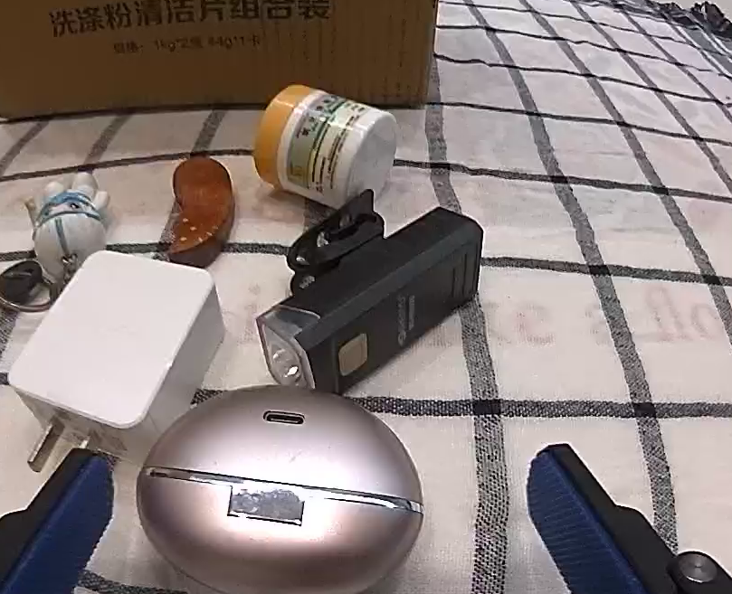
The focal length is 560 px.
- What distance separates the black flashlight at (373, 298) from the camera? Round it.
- 14 centimeters
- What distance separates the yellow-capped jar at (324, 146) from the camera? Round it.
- 18 centimeters
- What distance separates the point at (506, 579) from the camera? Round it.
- 12 centimeters
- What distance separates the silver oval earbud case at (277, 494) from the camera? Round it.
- 10 centimeters
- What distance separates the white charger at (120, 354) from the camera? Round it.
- 13 centimeters
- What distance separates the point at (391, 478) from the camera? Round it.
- 11 centimeters
